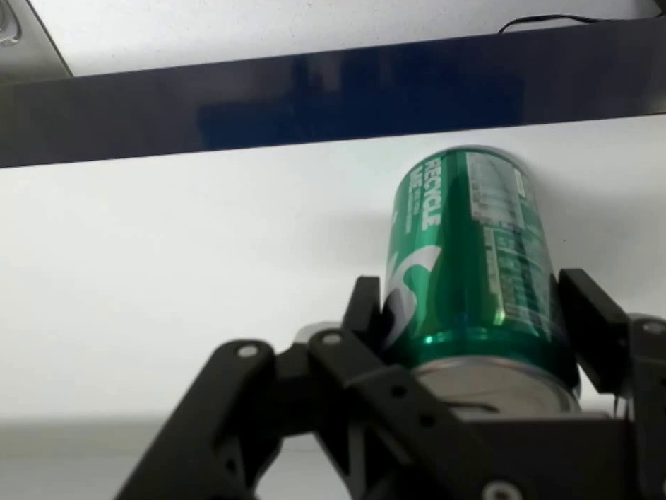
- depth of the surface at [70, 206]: 240 millimeters
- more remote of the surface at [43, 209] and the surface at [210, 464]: the surface at [43, 209]
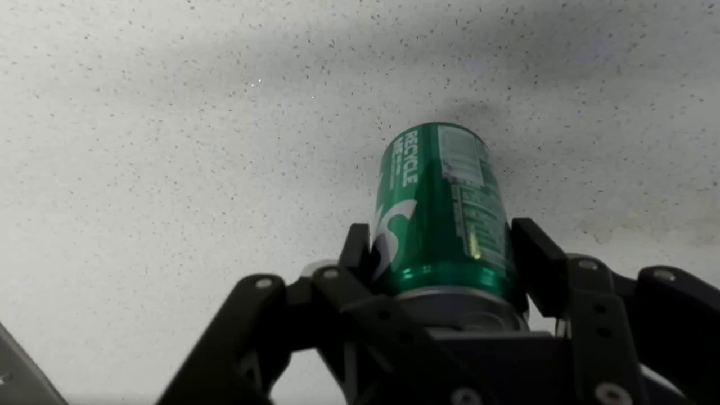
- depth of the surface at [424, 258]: 136 millimeters
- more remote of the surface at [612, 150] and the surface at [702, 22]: the surface at [612, 150]
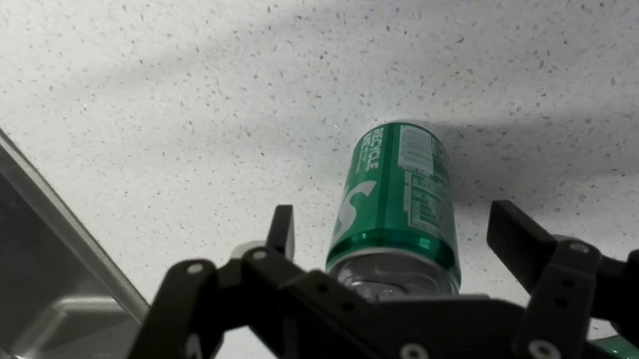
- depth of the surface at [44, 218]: 340 millimeters
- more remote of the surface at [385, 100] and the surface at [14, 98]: the surface at [14, 98]
